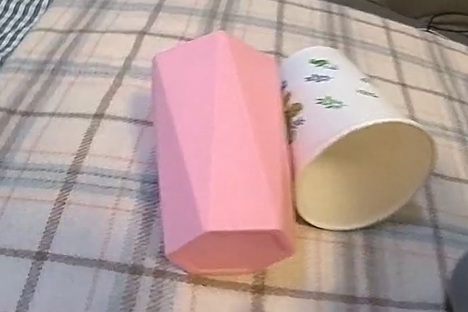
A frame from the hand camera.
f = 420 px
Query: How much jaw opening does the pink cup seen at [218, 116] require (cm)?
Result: Around 5.3 cm across.
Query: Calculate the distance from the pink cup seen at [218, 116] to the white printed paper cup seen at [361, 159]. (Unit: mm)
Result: About 84 mm, straight-line.
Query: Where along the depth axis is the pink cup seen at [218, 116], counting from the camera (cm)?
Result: It's roughly 16.1 cm from the lens.
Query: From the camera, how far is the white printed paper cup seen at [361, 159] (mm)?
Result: The white printed paper cup seen at [361, 159] sits about 197 mm away.
